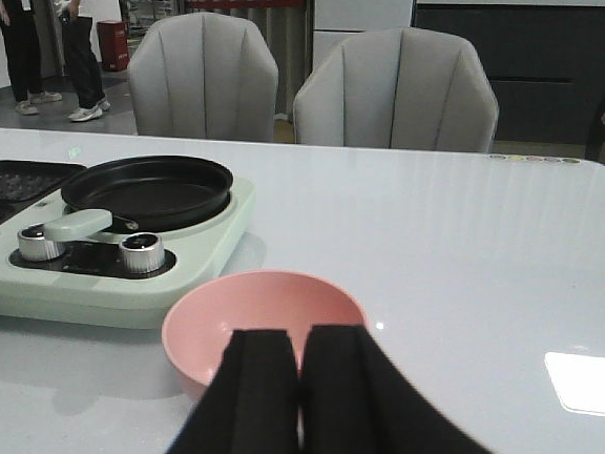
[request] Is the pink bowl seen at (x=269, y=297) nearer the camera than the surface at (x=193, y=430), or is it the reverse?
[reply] surface at (x=193, y=430)
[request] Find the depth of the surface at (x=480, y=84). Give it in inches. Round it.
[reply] 46
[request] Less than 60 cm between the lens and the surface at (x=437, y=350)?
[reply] yes
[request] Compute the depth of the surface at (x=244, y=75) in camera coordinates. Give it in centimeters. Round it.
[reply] 170
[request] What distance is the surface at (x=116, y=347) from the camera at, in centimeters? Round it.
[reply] 40
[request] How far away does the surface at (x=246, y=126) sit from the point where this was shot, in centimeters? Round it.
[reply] 175
